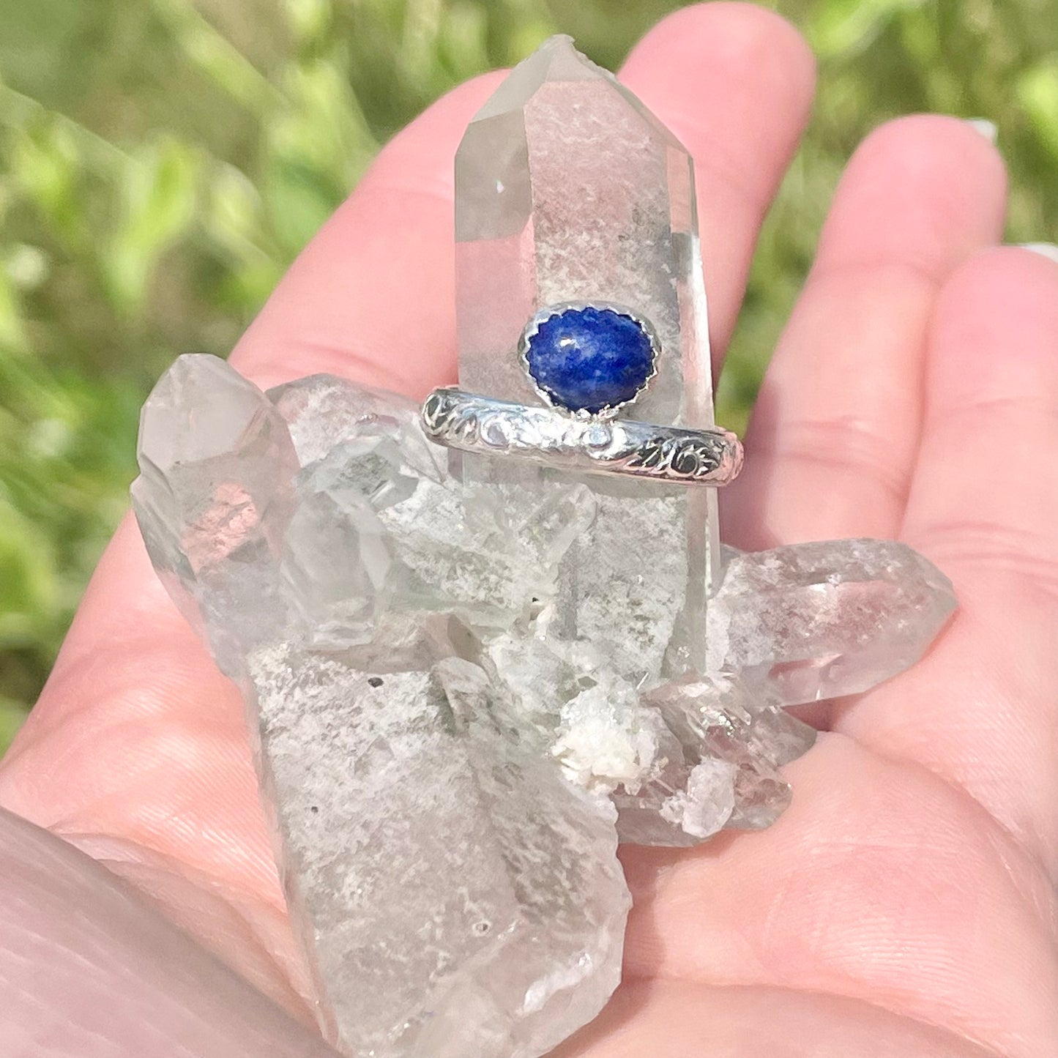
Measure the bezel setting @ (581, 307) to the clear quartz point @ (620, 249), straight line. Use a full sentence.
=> A straight line from the bezel setting @ (581, 307) to the clear quartz point @ (620, 249) would be 0.7 centimeters long.
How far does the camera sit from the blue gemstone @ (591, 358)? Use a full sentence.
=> From the viewpoint of this photo, the blue gemstone @ (591, 358) is 11.4 centimeters away.
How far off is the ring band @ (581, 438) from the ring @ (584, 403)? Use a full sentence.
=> The distance of the ring @ (584, 403) from the ring band @ (581, 438) is about 0.3 centimeters.
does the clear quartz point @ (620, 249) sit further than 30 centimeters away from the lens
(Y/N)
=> N.
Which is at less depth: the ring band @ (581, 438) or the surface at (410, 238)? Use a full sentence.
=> Between the surface at (410, 238) and the ring band @ (581, 438), the nearer to the camera turns out to be the ring band @ (581, 438).
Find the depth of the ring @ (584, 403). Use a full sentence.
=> The distance from the camera to the ring @ (584, 403) comes out to 11.5 centimeters.
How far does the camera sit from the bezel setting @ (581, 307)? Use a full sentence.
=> The bezel setting @ (581, 307) appears at a camera distance of 11.5 centimeters.
